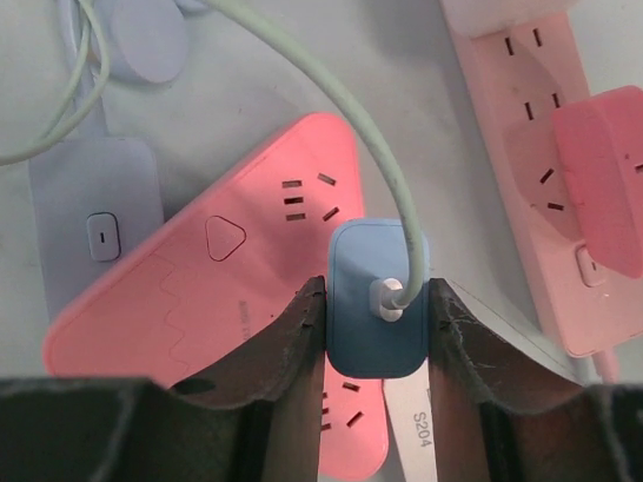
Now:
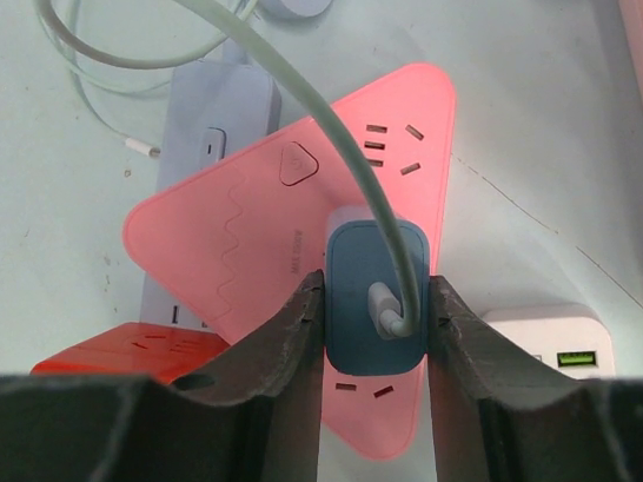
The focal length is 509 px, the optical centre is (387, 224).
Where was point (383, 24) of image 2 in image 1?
[245, 84]
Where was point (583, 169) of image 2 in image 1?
[447, 212]
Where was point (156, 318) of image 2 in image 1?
hidden
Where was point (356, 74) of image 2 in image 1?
[223, 137]
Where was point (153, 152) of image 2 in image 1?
out of view
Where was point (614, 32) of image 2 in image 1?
[459, 92]
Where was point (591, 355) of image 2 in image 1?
hidden
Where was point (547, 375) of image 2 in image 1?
on the gripper
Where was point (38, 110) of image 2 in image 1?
out of view
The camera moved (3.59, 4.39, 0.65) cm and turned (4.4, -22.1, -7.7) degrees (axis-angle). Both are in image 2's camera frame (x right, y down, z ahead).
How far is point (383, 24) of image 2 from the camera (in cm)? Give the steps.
In image 1: (245, 84)
Lens distortion: small
With the camera's turn undone = (245, 84) rotated by (-4.4, 22.1, 7.7) degrees = (462, 124)
Parallax in y = 124 - 24 = 100 px
Pixels from centre = 124 - 224 = -100 px
Depth = (focal length * move down - pixels from centre * move ahead) / parallax = (509 * 4.39 - (-100) * 0.65) / 100 = (2234.51 - (-65)) / 100 = 2299.51 / 100 = 23.0 cm
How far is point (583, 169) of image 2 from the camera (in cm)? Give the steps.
In image 1: (447, 212)
Lens distortion: small
With the camera's turn undone = (447, 212) rotated by (-4.4, 22.1, 7.7) degrees = (665, 276)
Parallax in y = 276 - 169 = 107 px
Pixels from centre = 276 - 224 = 52 px
Depth = (focal length * move down - pixels from centre * move ahead) / parallax = (509 * 4.39 - 52 * 0.65) / 107 = (2234.51 - 33.8) / 107 = 2200.71 / 107 = 20.6 cm
